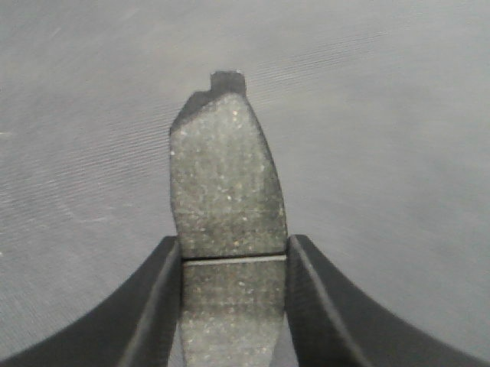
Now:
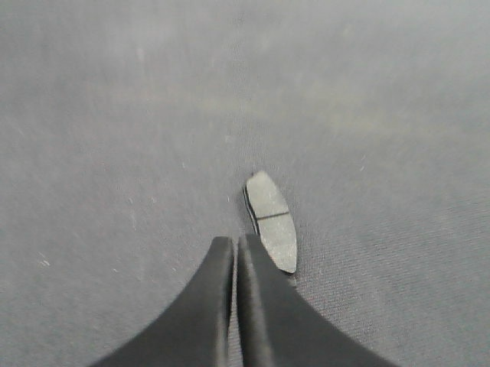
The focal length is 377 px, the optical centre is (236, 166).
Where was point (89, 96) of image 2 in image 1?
out of view
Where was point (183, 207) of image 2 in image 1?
out of view
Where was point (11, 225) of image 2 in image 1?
out of view
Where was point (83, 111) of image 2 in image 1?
out of view
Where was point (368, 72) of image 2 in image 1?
[227, 14]
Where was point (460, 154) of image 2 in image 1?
[339, 133]
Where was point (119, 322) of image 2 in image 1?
out of view
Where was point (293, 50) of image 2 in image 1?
out of view
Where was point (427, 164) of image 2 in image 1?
[302, 152]
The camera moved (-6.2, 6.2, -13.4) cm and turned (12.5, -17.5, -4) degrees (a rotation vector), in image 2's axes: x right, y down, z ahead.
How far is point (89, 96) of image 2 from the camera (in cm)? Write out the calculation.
Match in image 1: out of view, so can't triangulate
Depth ≈ 42.3 cm
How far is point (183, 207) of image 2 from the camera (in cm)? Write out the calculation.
Match in image 1: out of view, so can't triangulate
Depth ≈ 35.5 cm
